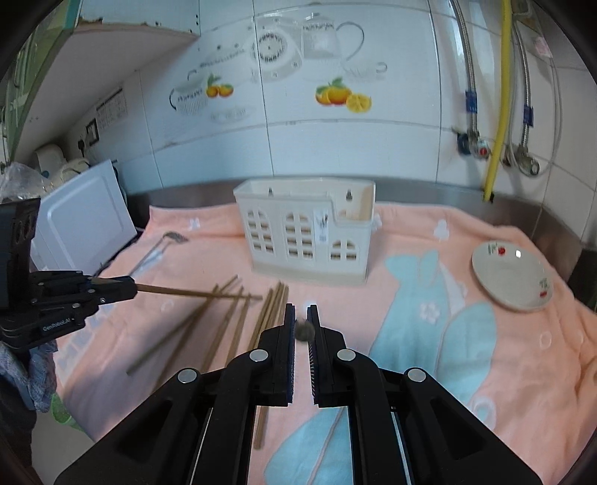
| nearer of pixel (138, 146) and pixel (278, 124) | pixel (278, 124) |
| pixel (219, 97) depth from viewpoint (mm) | 368 |
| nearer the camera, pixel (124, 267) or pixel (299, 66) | pixel (299, 66) |
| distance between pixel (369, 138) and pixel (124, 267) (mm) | 575 |
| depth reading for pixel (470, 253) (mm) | 349 |
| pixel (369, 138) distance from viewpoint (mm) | 366 |
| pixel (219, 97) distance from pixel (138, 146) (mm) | 297 |
